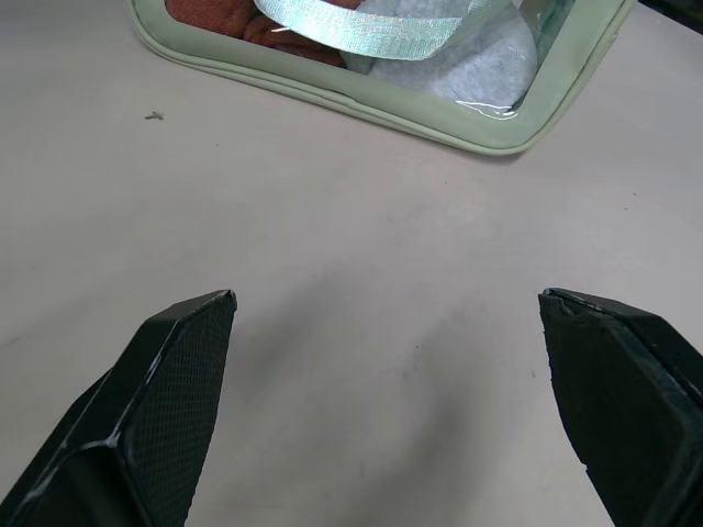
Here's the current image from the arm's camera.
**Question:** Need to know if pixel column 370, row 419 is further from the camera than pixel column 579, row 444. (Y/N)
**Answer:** Y

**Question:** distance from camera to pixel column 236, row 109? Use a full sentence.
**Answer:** The camera sees pixel column 236, row 109 at a depth of 9.0 inches.

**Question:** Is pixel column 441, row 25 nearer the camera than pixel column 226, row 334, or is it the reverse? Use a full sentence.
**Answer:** Of pixel column 226, row 334 and pixel column 441, row 25, the one nearer the lens is pixel column 226, row 334.

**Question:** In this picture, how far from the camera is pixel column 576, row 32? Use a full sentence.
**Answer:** Looking through the camera, pixel column 576, row 32 is about 8.2 inches away.

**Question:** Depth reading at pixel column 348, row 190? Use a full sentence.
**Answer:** Looking through the camera, pixel column 348, row 190 is about 8.0 inches away.

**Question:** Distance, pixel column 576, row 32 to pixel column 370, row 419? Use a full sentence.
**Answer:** Measured in 3D, the distance from pixel column 576, row 32 to pixel column 370, row 419 is 8.1 inches.

